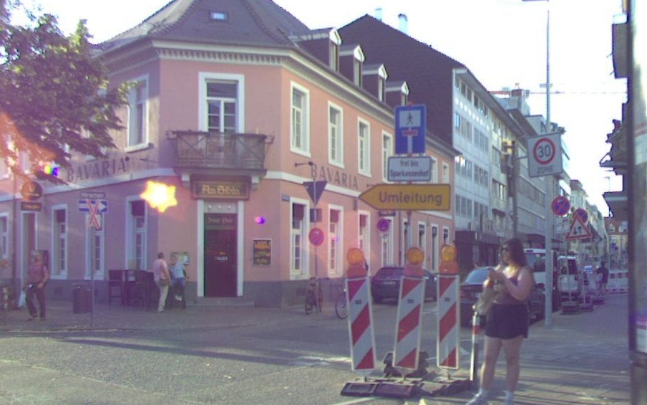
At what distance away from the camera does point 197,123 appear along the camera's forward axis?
24017 millimetres

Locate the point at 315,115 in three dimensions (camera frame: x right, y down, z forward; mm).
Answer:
(-252, -3086, 26834)

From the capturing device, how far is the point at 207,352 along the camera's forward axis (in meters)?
12.4

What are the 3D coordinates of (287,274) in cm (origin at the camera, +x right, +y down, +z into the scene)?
(-118, 236, 2439)

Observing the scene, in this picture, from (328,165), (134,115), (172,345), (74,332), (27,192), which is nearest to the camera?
(172,345)

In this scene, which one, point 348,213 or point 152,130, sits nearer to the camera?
point 152,130

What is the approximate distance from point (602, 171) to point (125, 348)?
920 centimetres

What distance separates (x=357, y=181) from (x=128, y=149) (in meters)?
9.51

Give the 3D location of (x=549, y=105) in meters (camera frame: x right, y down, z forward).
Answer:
(4.94, -2.08, 15.30)

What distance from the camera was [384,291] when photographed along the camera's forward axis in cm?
2613

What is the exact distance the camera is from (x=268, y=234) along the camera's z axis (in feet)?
78.7

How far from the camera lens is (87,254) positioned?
89.4 ft

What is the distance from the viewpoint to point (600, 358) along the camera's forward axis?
10216 millimetres

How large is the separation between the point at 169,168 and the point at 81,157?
2.69 meters

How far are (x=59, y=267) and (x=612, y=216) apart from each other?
23639 mm

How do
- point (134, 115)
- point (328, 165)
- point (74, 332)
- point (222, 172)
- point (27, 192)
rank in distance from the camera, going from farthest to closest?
point (27, 192)
point (328, 165)
point (134, 115)
point (222, 172)
point (74, 332)

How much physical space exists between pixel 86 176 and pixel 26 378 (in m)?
18.3

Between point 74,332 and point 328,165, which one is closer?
point 74,332

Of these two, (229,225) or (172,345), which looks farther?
(229,225)

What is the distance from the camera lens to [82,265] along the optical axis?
89.9 ft

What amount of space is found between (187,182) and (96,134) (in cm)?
295

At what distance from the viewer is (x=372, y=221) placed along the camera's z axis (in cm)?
3193

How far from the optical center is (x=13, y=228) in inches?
1282
